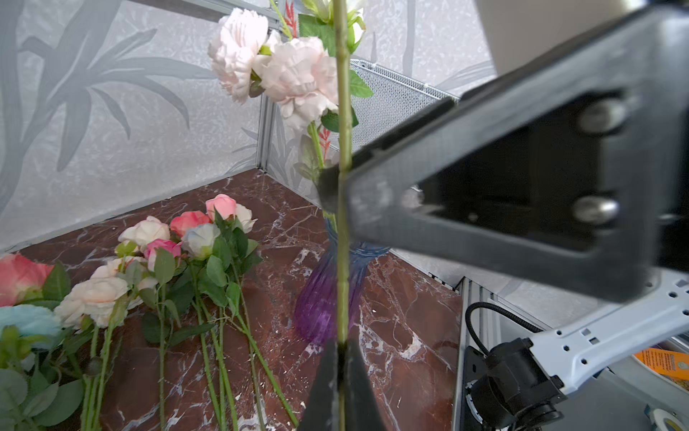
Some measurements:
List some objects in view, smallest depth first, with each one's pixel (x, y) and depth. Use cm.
- white rose: [299, 75], 19.5 cm
- white rose: [238, 40], 20.7 cm
- white rose: [95, 298], 31.8 cm
- pink rose: [174, 248], 40.1 cm
- white rose: [199, 240], 41.6 cm
- white rose: [146, 231], 41.8 cm
- pink rose: [179, 225], 46.4 cm
- pink rose: [225, 205], 46.5 cm
- white rose: [243, 214], 51.6 cm
- white mesh basket: [397, 96], 57.5 cm

